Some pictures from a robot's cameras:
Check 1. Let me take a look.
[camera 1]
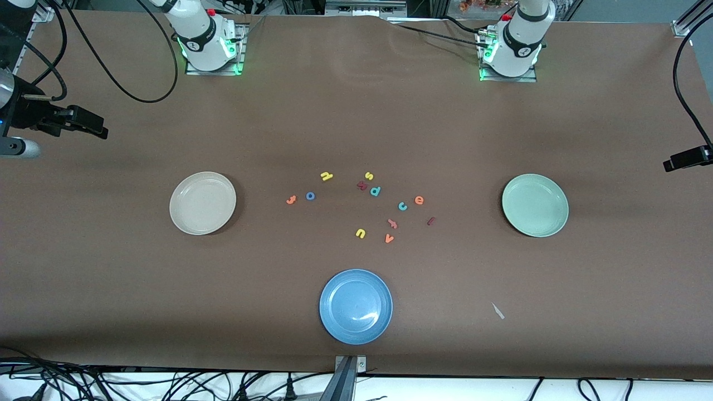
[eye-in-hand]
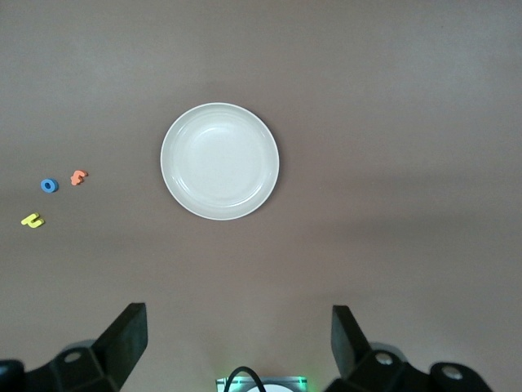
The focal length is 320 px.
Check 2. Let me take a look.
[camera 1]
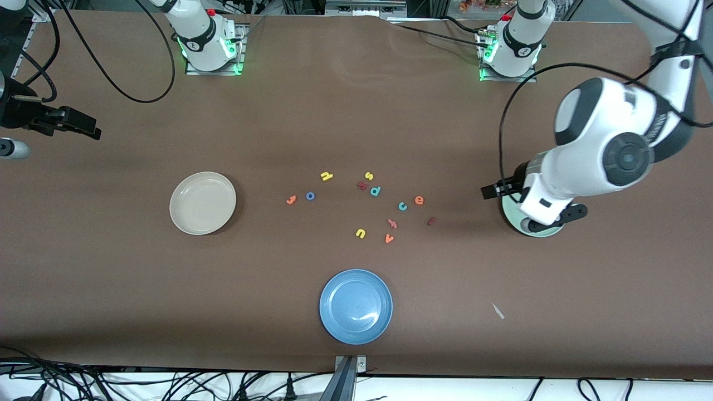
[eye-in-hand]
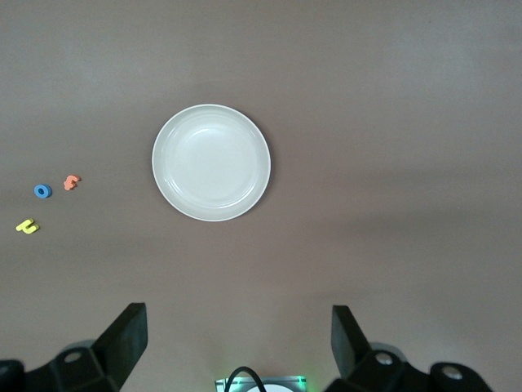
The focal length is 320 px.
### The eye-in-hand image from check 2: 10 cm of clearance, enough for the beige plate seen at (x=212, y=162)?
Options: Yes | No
No

